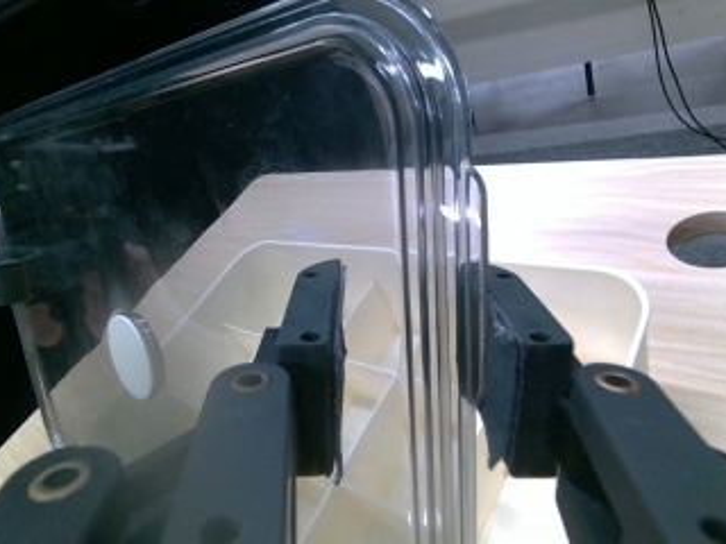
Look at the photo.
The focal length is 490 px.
(1) depth from camera for the spot at (715, 411)
Solution: 9.3 inches
(2) Depth reading at the spot at (134, 261)?
Solution: 9.1 inches
(3) So is the spot at (513, 418) further from the camera than 5 inches, would you say? Answer yes or no.
Solution: no
(4) How far does the spot at (522, 381) lie from the point of view of this shot?
Solution: 3.0 inches
